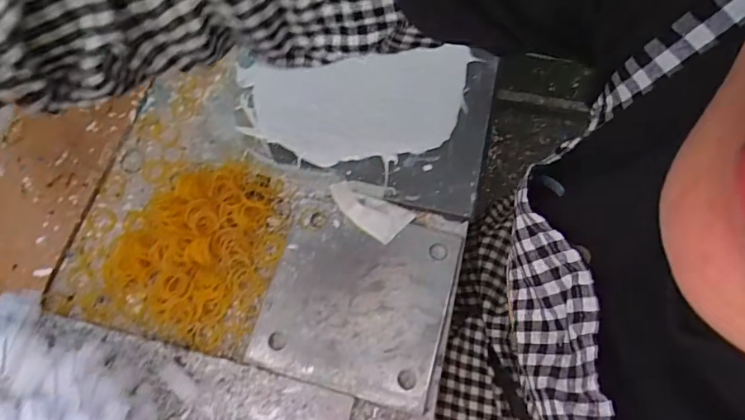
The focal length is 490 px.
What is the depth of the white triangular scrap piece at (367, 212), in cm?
56.1
